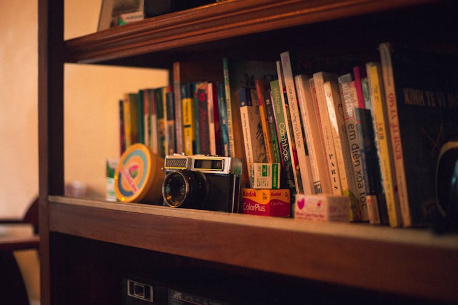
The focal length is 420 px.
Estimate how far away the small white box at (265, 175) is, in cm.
82.5
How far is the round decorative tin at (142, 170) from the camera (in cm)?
103.7
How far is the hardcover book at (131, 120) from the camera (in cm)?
121.2
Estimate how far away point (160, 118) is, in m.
1.14
